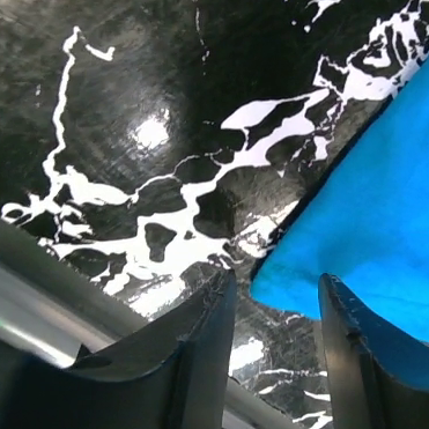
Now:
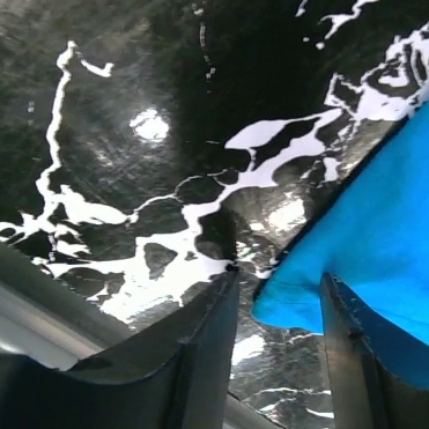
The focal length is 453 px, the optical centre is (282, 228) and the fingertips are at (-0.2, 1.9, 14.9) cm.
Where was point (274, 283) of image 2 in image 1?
[270, 264]
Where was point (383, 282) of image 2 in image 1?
[375, 261]
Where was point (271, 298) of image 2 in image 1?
[267, 279]
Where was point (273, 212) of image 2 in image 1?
[267, 190]
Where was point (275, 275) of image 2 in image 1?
[271, 256]
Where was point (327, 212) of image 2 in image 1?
[319, 190]
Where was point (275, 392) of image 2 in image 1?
[273, 374]
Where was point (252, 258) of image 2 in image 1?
[248, 236]
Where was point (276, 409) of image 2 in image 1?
[274, 392]
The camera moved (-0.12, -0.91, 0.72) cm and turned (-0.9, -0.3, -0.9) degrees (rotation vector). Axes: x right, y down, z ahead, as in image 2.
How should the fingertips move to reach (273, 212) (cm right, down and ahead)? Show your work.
Same point in image 1: (267, 190)
Lens distortion: small
With the camera's turn undone = (267, 190) rotated by (0.9, 0.3, 0.9) degrees = (270, 183)
Shift in y = 183 - 212 = -29 px
Pixels from centre = 183 - 228 = -45 px
Depth = (focal length · move down - pixels from centre · move ahead) / shift = (453 · (-0.91) - (-45) · 0.72) / (-29) = (-412.23 - (-32.4)) / (-29) = -379.83 / (-29) = 13.1 cm
Right of the camera = (x - centre x) · depth / focal length = (273 - 282) · 13.1 / 453 = -0.3 cm
Down from the camera = (y - centre y) · depth / focal length = (212 - 228) · 13.1 / 453 = -0.5 cm
Offset = (right, down, depth) - fingertips = (-0.3, -0.5, 13.1) - (-0.2, 1.9, 14.9) = (-0.1, -2.4, -1.8) cm
Would closing now pinch that exact spot? no
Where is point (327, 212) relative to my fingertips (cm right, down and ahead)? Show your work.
Same point in image 1: (319, 190)
Lens distortion: small
With the camera's turn undone = (319, 190) rotated by (0.9, 0.3, 0.9) degrees = (322, 183)
Shift in y = 183 - 212 = -29 px
Pixels from centre = 183 - 228 = -45 px
Depth = (focal length · move down - pixels from centre · move ahead) / shift = (453 · (-0.91) - (-45) · 0.72) / (-29) = (-412.23 - (-32.4)) / (-29) = -379.83 / (-29) = 13.1 cm
Right of the camera = (x - centre x) · depth / focal length = (327 - 282) · 13.1 / 453 = 1.3 cm
Down from the camera = (y - centre y) · depth / focal length = (212 - 228) · 13.1 / 453 = -0.5 cm
Offset = (right, down, depth) - fingertips = (1.3, -0.5, 13.1) - (-0.2, 1.9, 14.9) = (1.5, -2.4, -1.8) cm
Would closing now pinch that exact spot? no
